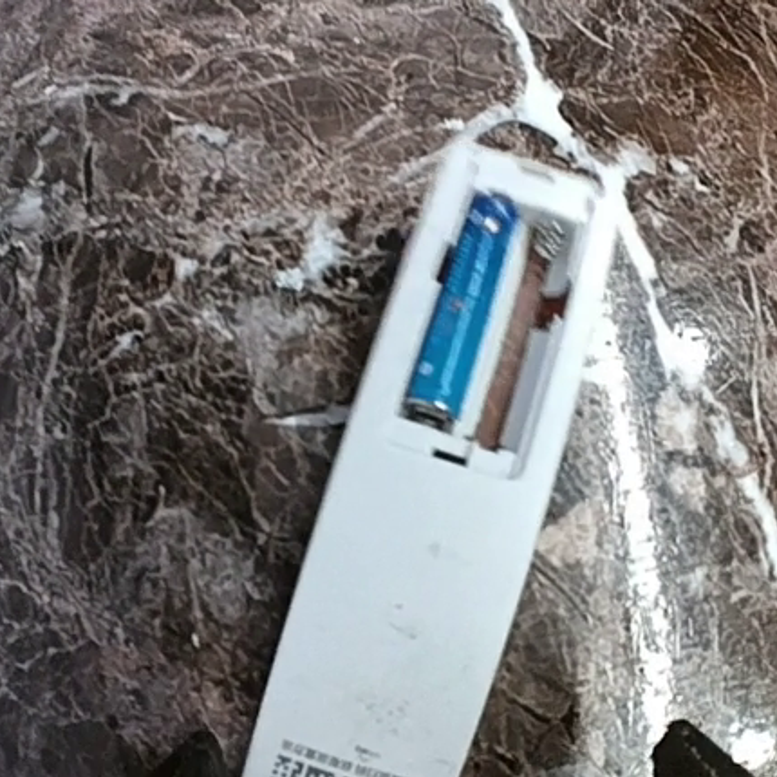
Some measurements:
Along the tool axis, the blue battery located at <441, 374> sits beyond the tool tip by 1.5 inches.
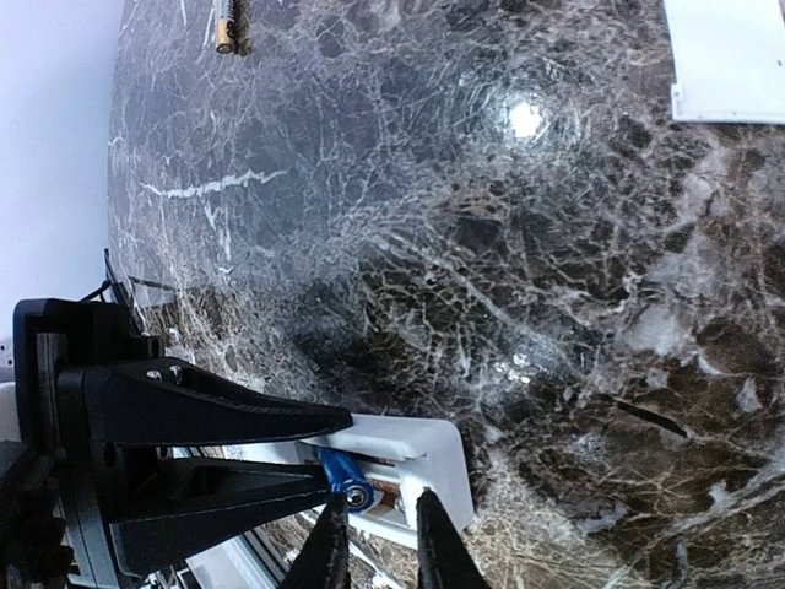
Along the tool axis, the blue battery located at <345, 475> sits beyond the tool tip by 0.8 inches.
